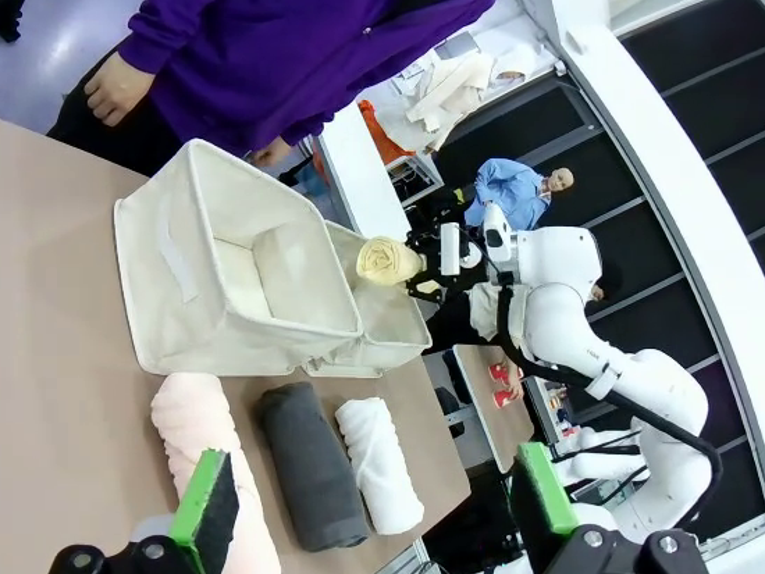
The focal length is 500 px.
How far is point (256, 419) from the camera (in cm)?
61.1
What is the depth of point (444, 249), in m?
0.711
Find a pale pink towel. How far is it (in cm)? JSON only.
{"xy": [194, 423], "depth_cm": 43.5}
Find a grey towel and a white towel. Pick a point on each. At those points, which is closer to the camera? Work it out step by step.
Grey towel: at (315, 471), depth ≈ 56.4 cm
White towel: at (363, 419), depth ≈ 73.5 cm
Compare the depths: 56.4 < 73.5
Answer: grey towel
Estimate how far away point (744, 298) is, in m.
3.322
